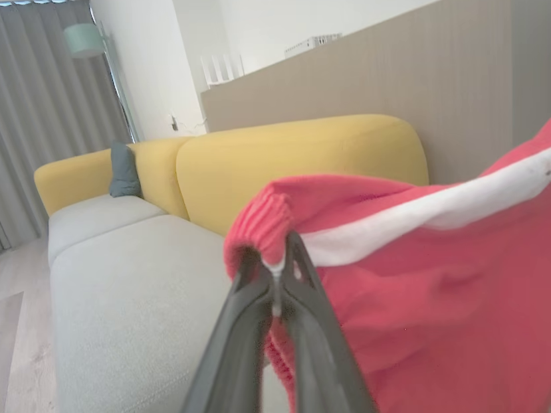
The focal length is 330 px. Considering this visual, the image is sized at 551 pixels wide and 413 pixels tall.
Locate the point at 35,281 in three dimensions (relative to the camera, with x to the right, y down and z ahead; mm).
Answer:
(-1554, 485, 2051)

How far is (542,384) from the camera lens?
0.167 metres

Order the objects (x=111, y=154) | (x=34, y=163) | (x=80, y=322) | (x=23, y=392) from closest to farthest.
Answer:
(x=80, y=322), (x=23, y=392), (x=111, y=154), (x=34, y=163)

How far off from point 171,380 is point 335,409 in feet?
1.959

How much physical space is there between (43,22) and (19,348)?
3.034 meters

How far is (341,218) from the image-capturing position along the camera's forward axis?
11.4cm

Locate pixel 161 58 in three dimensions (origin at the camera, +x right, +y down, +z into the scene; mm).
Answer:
(-731, -953, 2090)

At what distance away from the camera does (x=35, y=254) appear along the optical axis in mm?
2593

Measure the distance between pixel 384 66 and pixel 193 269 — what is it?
2.424ft

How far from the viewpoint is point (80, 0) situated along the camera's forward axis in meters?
3.098

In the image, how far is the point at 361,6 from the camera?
1135 millimetres

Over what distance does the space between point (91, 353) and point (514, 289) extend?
28.50 inches

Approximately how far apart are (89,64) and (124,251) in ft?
9.608

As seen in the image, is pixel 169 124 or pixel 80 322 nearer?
pixel 80 322

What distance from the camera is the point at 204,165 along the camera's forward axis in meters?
1.258

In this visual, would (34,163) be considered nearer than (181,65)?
No

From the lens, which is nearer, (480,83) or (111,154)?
(480,83)

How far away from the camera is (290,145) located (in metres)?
0.817

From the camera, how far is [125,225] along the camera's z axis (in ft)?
4.864

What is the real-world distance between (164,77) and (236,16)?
670mm

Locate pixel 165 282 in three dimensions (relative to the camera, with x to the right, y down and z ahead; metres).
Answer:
(-0.283, 0.197, 0.834)

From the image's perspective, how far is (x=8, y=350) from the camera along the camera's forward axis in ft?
4.366

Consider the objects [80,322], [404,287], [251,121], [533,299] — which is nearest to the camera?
[404,287]
